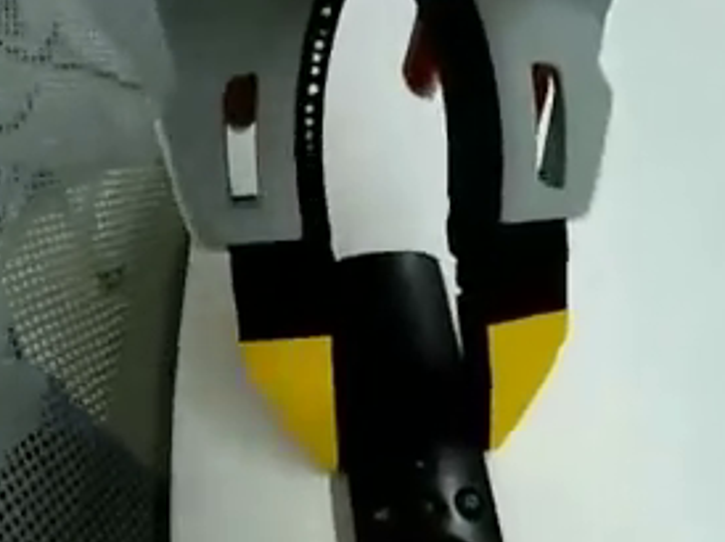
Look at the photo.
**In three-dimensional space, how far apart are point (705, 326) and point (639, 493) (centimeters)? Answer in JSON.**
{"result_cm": 7.4}

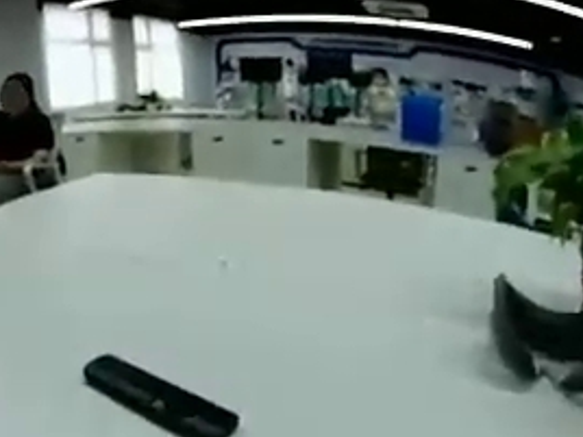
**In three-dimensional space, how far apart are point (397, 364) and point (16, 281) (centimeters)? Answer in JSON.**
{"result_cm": 50.1}

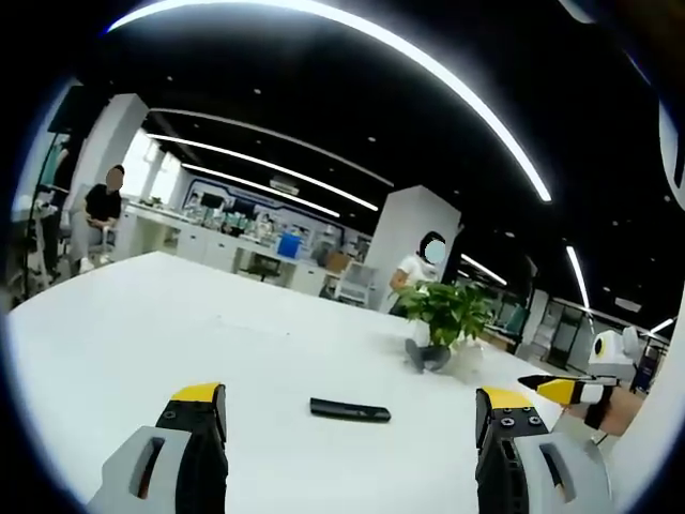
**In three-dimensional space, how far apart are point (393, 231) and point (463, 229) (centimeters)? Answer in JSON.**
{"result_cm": 133.9}

